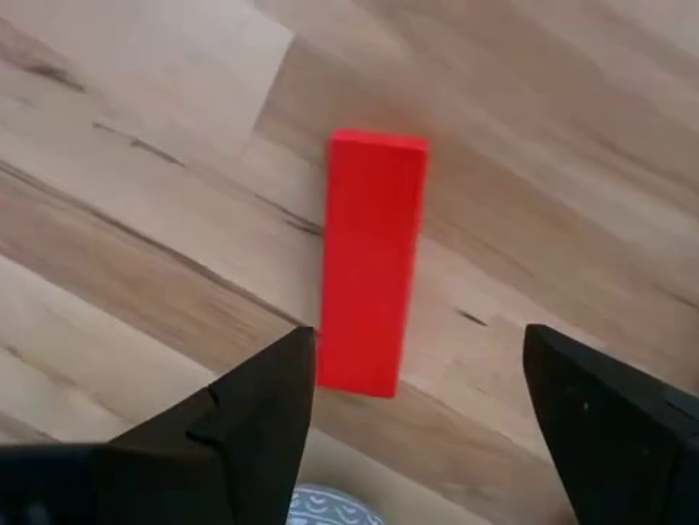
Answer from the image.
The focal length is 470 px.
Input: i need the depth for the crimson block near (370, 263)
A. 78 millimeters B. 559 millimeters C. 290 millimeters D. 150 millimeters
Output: D.
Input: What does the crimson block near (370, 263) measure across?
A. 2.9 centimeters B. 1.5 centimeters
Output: A.
